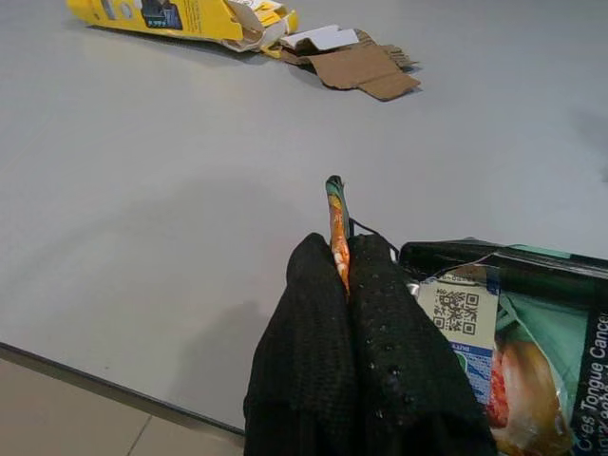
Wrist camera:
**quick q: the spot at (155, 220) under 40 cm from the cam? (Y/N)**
Y

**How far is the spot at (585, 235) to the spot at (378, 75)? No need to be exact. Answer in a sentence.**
The 3D distance between the spot at (585, 235) and the spot at (378, 75) comes to 19 cm.

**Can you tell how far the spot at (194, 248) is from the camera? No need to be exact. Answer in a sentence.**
The distance from the camera to the spot at (194, 248) is 18 cm.

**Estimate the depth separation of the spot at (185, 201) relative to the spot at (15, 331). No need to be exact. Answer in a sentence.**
Taking the spot at (15, 331) as the reference, the spot at (185, 201) is farther away by 5 cm.

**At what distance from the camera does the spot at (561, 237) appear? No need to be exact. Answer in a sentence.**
From the lens, the spot at (561, 237) is about 19 cm away.

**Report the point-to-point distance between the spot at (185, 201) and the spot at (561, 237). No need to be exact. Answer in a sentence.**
In the real scene, the spot at (185, 201) and the spot at (561, 237) are separated by 19 cm, point to point.

